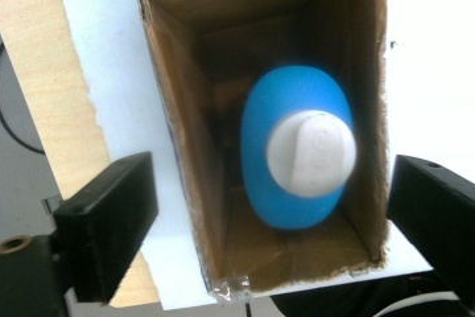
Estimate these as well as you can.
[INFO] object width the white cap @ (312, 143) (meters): 0.032
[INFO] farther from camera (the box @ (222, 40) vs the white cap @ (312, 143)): box
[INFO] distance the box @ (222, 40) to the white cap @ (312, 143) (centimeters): 20.3
